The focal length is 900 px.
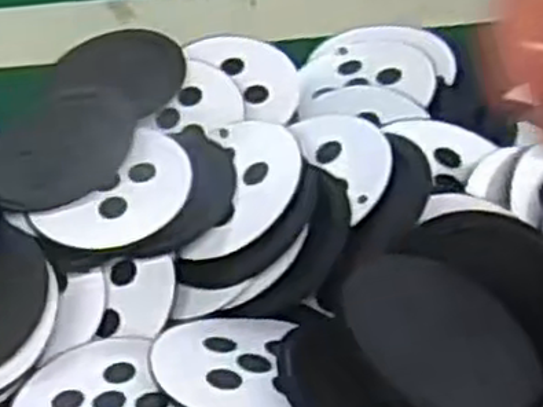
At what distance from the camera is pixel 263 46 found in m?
0.40

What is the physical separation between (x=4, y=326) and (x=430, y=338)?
13.7 cm

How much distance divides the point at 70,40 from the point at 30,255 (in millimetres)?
131

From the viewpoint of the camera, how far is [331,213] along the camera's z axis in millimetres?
319

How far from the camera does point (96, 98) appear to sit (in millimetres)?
372

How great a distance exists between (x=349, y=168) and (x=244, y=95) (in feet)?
0.23

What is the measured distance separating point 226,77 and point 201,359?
142 millimetres

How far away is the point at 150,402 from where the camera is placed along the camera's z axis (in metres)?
0.28

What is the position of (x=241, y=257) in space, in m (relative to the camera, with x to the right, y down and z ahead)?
(-0.011, 0.019, 0.320)

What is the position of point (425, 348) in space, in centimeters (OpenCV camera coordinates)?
(4.3, 4.1, 27.6)

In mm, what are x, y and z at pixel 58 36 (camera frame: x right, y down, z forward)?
(-98, -78, 405)

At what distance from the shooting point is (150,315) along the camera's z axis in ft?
1.03

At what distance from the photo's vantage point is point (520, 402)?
0.28 meters

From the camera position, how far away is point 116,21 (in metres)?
0.42

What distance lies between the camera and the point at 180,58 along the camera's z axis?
1.269ft

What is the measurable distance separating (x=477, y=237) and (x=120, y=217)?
120 millimetres

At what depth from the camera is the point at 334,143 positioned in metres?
0.34

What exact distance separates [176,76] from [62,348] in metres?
0.13
